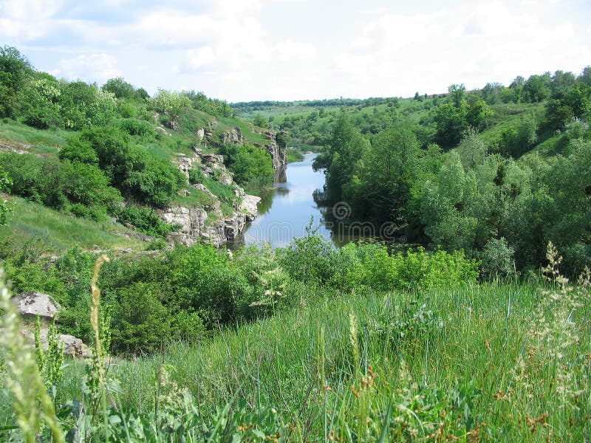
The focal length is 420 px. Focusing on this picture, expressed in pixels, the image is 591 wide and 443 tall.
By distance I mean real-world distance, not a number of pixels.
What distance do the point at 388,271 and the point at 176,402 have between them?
1237cm

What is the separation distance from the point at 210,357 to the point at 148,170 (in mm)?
28638

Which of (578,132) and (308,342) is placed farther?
(578,132)

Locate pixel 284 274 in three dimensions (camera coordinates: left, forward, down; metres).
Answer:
(0.30, 11.64, 1.47)

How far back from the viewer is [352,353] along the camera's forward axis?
3.60m

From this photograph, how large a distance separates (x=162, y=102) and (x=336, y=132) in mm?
24317

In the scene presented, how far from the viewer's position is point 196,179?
1519 inches

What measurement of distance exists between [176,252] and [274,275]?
23.5 ft

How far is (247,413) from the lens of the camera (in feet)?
8.01

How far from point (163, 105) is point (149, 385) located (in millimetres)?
59267

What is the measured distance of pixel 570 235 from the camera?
61.5 feet

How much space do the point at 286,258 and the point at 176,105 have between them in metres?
48.1

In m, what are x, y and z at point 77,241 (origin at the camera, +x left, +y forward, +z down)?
(10.85, 20.91, 0.98)

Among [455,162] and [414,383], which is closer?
[414,383]

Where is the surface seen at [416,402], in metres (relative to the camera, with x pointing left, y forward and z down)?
(-0.67, 2.34, 1.01)

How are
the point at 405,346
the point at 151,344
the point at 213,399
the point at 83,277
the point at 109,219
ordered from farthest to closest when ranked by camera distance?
the point at 109,219 > the point at 83,277 > the point at 151,344 > the point at 405,346 > the point at 213,399

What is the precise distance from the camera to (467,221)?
24.9 m

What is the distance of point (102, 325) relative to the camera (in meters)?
2.28

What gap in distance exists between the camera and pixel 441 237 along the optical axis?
2659cm

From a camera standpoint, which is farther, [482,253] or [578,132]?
[578,132]

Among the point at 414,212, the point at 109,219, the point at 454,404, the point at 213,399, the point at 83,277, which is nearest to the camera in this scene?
the point at 454,404

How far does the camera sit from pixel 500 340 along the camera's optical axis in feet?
11.4

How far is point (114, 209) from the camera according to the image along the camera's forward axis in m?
27.3
